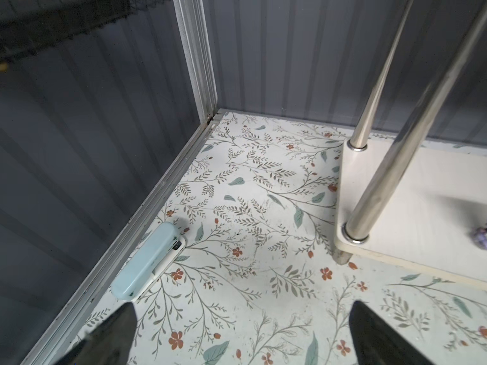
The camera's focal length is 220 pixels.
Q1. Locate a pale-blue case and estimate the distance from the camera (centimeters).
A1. (148, 261), 27.8 centimeters

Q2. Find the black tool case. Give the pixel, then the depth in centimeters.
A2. There isn't a black tool case in this view.

